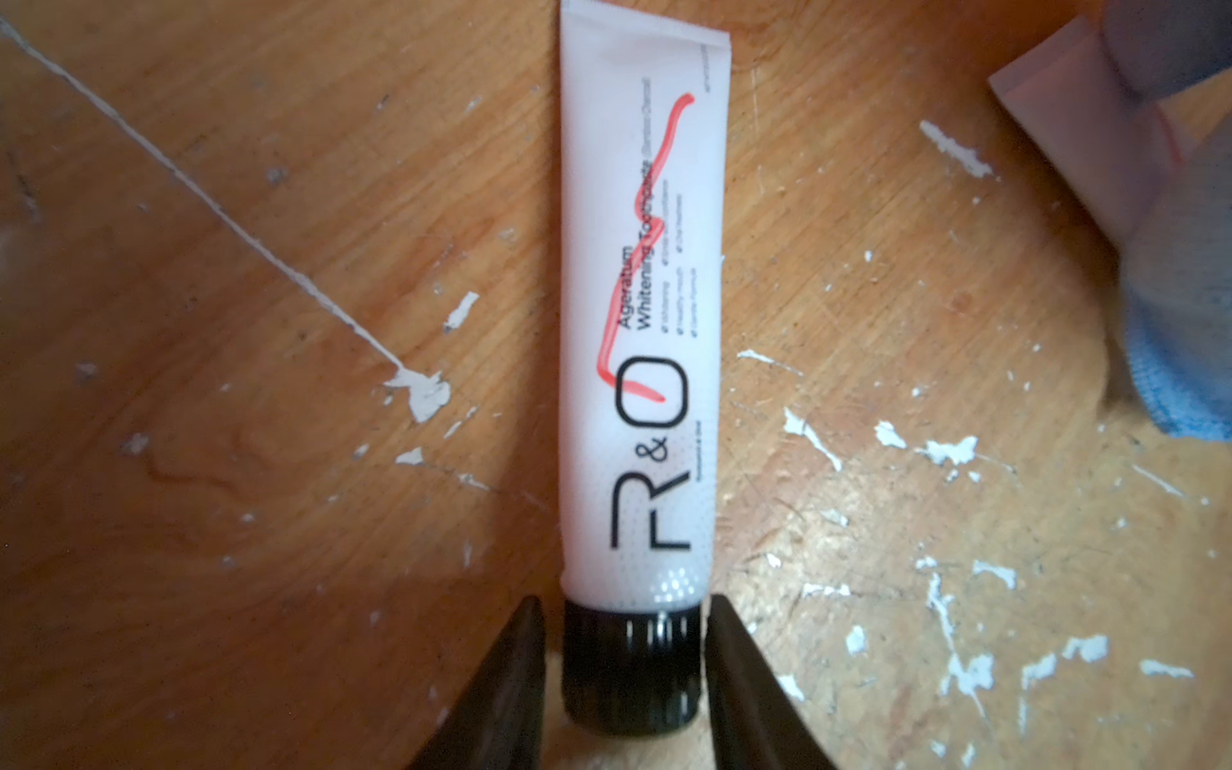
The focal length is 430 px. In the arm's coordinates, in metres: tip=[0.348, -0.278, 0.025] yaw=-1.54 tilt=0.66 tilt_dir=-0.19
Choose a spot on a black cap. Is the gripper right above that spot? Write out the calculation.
Black cap: pixel (629, 665)
Spot straight below the gripper: (619, 619)
Gap right in the image: about -0.001 m
Gap up in the image: about -0.003 m
Image right, in the arm's axes = (cos(yaw), sin(yaw)) = (cos(-1.54), sin(-1.54)) = (0.031, -1.000)
Image up, in the arm's axes = (-sin(yaw), cos(yaw)) = (1.000, 0.031)
Move = gap right * image right + gap up * image up = -0.001 * (0.031, -1.000) + (-0.003) * (1.000, 0.031) = (-0.003, 0.001) m
New position = tip + move = (0.348, -0.278) + (-0.003, 0.001) = (0.345, -0.277) m
Length of the move = sqrt((-0.003)^2 + 0.001^2) = 0.003 m
Lined up (within 0.02 m)? 0.003 < 0.02, so yes
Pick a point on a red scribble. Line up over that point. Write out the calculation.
Red scribble: pixel (639, 219)
Spot straight below the gripper: (619, 619)
Gap right in the image: about 0.001 m
Gap up in the image: about 0.081 m
Image right, in the arm's axes = (cos(yaw), sin(yaw)) = (cos(-1.54), sin(-1.54)) = (0.031, -1.000)
Image up, in the arm's axes = (-sin(yaw), cos(yaw)) = (1.000, 0.031)
Move = gap right * image right + gap up * image up = 0.001 * (0.031, -1.000) + 0.081 * (1.000, 0.031) = (0.081, 0.002) m
New position = tip + move = (0.348, -0.278) + (0.081, 0.002) = (0.429, -0.276) m
Length of the move = sqrt(0.081^2 + 0.002^2) = 0.081 m
Lined up already (within 0.02 m)? 0.081 >= 0.02, so no
